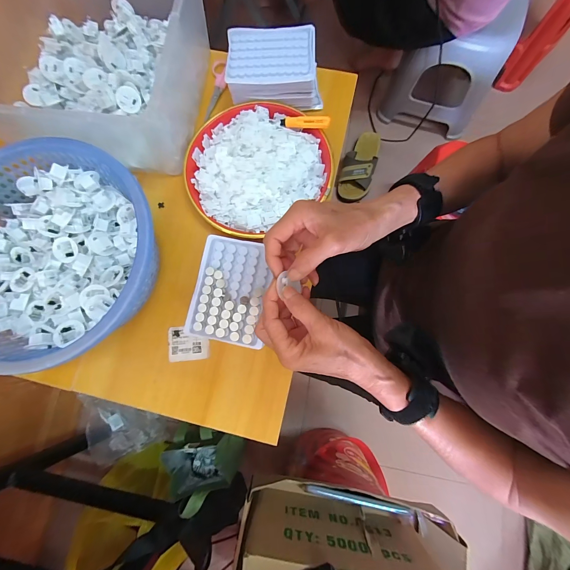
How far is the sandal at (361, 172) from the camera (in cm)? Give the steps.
Edge pixels: (368, 132), (346, 203)
Real span ≈ 25.4 cm
Span in the image = √((368 − 346)² + (203 − 132)²) = 74 px
Focal length ≈ 280 px
Depth = focal length × real span / span in the image = 280 × 25.4 / 74 = 96.1 cm
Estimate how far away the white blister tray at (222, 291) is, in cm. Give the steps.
Edge pixels: (244, 240), (221, 341)
Real span ≈ 12.9 cm
Span in the image = √((244 − 221)² + (341 − 240)²) = 104 px
Depth = focal length × real span / span in the image = 280 × 12.9 / 104 = 34.7 cm
